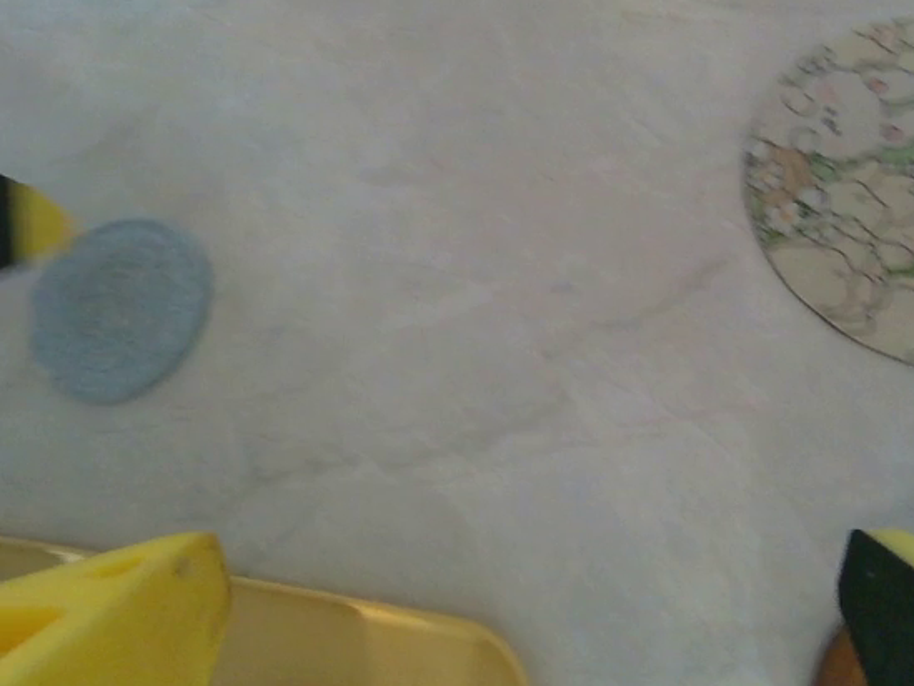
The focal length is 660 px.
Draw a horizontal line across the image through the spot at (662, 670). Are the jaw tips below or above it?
Above.
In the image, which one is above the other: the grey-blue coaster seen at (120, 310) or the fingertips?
The grey-blue coaster seen at (120, 310).
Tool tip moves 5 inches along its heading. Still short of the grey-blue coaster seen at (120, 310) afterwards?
Yes.
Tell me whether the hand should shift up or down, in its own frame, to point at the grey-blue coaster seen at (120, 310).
Down.
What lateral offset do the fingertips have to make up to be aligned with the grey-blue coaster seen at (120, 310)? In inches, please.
8.6 inches to the left.
